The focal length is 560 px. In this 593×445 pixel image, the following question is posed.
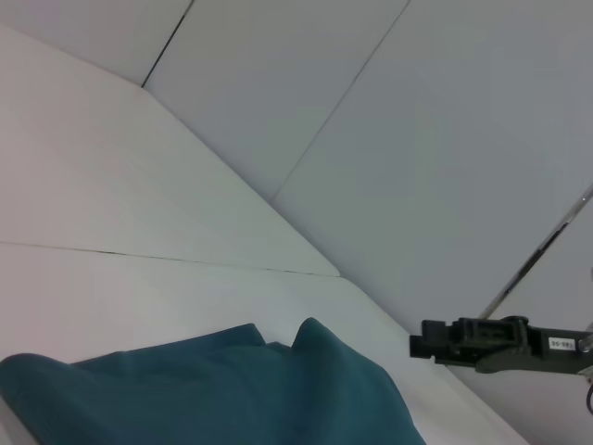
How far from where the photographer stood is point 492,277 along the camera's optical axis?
0.764m

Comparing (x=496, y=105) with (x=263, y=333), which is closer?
(x=263, y=333)

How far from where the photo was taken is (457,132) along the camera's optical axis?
0.807 meters

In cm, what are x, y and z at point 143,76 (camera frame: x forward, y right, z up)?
(111.2, -28.9, 29.4)

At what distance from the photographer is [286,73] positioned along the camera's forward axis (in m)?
0.972

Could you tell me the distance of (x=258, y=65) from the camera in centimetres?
100.3

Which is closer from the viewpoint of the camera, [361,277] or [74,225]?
[74,225]

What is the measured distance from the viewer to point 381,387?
1.604 ft

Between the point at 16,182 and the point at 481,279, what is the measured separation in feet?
1.908

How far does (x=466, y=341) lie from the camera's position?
0.529 m

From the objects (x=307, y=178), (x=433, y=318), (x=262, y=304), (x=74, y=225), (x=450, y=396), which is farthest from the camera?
(x=307, y=178)

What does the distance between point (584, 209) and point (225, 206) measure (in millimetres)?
464

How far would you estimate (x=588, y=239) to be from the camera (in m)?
0.704

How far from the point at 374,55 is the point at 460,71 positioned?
0.142 m

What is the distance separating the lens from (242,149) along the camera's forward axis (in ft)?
3.316

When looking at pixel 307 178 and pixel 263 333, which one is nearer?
pixel 263 333

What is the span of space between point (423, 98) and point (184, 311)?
539mm

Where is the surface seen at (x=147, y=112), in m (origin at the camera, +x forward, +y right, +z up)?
(0.975, -0.245, 0.196)

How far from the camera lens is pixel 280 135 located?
971 mm

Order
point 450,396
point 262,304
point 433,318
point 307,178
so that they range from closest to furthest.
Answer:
point 262,304, point 450,396, point 433,318, point 307,178

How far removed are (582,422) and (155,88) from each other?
0.910 m

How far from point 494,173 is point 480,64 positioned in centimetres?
15.8

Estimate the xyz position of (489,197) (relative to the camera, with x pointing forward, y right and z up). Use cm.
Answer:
(77.4, 27.1, 4.0)
